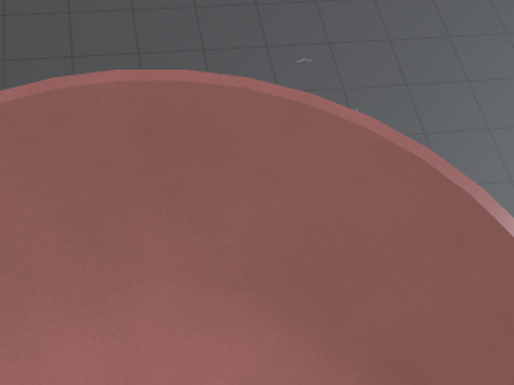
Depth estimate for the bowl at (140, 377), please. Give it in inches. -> About 6.7in.
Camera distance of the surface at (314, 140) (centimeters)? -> About 16.5cm.
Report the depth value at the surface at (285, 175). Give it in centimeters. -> About 17.0cm.
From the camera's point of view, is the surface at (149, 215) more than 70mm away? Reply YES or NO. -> YES.
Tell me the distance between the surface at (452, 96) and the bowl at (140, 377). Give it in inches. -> About 4.7in.
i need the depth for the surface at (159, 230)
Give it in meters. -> About 0.175m.
